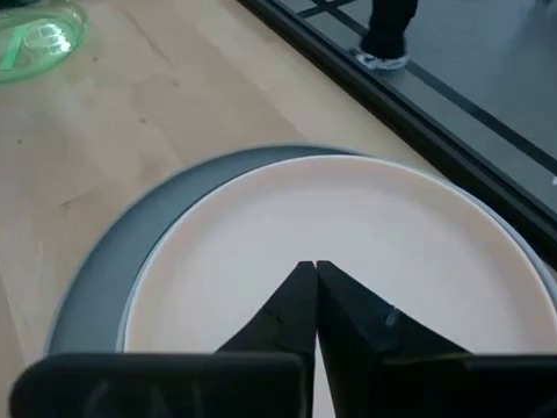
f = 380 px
the cream plate at column 333, row 250 depth estimate: 211 millimetres
the large grey plate at column 106, row 273 depth value: 225 millimetres
distance camera to the spot at column 512, row 19: 2060 millimetres
depth of the spot at column 293, row 30: 373 millimetres
the large grey plate at column 106, row 273 / the spot at column 540, row 287 distance: 226 millimetres
